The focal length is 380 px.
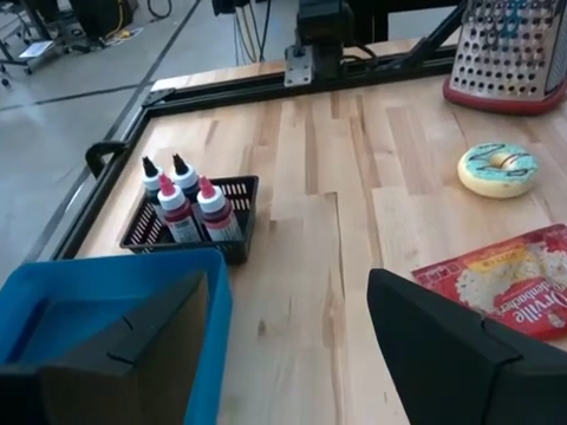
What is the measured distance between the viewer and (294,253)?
45.3 cm

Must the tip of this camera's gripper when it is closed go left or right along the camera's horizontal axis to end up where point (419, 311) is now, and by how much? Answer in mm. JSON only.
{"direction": "right", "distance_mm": 26}

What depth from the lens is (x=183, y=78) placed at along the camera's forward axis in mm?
883

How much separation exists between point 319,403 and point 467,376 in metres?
0.294

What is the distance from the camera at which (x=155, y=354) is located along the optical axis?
6.4 centimetres

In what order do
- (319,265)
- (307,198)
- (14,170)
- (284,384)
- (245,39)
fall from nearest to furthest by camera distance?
(284,384)
(319,265)
(307,198)
(245,39)
(14,170)

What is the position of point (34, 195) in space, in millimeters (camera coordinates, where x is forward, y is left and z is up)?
(2189, 1501, 104)

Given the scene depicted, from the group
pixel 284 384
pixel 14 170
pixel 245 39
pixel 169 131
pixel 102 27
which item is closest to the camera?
pixel 284 384

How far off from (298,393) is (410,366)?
0.282m

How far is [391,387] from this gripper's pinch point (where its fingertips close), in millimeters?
269

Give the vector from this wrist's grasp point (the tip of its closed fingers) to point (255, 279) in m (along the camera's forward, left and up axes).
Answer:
(0.324, 0.034, -0.056)

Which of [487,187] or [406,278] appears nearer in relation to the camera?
[406,278]

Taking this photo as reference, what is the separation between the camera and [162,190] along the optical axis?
16.22 inches

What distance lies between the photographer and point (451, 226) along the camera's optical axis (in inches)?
17.56

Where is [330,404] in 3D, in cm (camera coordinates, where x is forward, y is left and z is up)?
(32.6, -3.9, -16.3)

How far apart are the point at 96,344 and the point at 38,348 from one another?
442 mm

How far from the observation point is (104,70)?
11.809 feet

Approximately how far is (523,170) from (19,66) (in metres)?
5.175

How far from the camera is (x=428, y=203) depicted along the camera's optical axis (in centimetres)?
47.6

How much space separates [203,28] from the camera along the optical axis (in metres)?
3.909

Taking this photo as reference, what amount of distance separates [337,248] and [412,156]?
19.3 centimetres

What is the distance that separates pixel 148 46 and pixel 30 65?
1.376 metres

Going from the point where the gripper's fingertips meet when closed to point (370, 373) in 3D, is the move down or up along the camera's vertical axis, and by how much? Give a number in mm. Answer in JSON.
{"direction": "down", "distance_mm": 122}

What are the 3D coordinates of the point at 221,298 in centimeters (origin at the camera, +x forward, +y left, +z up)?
(35.5, 5.9, -8.0)

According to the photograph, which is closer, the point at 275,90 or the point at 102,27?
the point at 275,90

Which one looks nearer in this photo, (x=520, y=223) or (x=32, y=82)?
(x=520, y=223)

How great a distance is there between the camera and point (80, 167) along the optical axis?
235.2 cm
